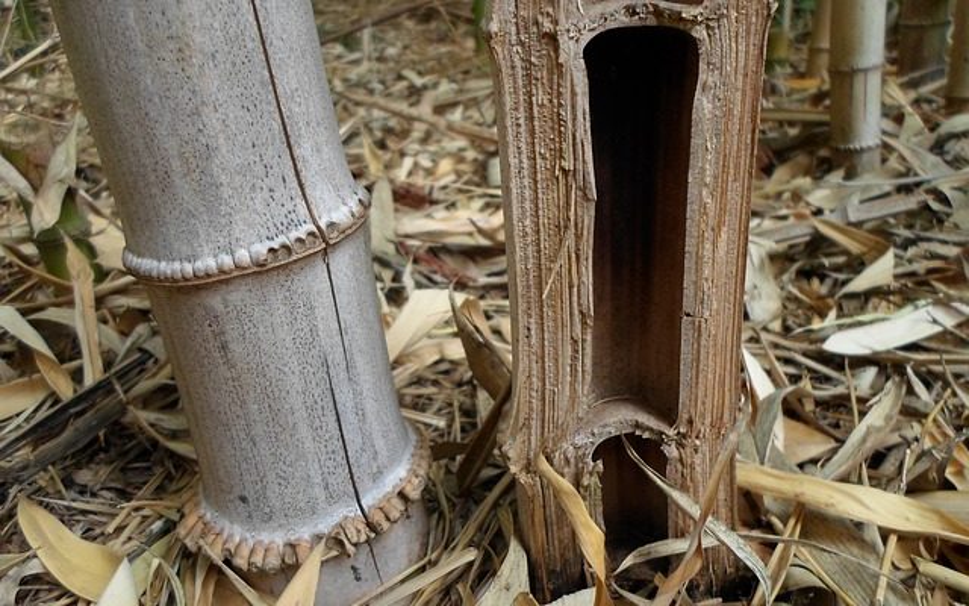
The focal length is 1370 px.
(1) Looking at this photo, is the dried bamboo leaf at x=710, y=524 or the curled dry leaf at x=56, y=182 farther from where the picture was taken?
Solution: the curled dry leaf
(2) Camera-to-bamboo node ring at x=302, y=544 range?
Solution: 60.8 centimetres
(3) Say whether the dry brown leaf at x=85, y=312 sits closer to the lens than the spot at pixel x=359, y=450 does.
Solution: no
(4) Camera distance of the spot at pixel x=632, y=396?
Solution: 61.0 centimetres
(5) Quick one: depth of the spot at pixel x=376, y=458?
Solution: 62.4 centimetres
